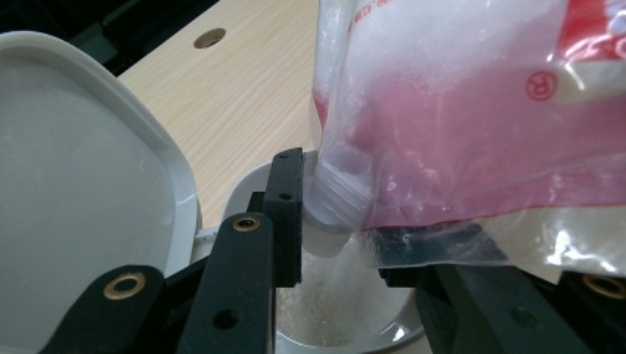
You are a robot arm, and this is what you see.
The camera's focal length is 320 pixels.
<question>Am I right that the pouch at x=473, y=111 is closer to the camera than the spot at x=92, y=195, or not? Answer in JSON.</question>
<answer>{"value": true}</answer>
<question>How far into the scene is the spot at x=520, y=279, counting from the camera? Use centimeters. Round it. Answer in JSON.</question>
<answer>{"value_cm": 6}</answer>
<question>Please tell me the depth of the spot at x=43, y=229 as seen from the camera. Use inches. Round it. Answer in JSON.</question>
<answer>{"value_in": 3}</answer>
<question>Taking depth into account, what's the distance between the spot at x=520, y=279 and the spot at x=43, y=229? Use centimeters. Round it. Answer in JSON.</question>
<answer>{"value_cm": 11}</answer>
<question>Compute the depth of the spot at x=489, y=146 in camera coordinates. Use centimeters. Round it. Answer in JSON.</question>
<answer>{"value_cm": 6}</answer>
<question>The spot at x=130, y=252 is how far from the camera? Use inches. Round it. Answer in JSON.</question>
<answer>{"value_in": 4}</answer>
